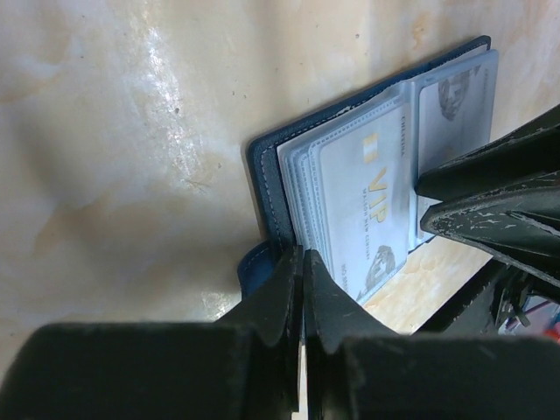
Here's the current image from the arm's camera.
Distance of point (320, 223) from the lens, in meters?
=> approx. 0.145 m
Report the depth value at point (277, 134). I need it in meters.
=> approx. 0.129 m
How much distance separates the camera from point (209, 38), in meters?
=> approx. 0.106 m
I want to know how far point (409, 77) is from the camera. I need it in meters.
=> approx. 0.163 m
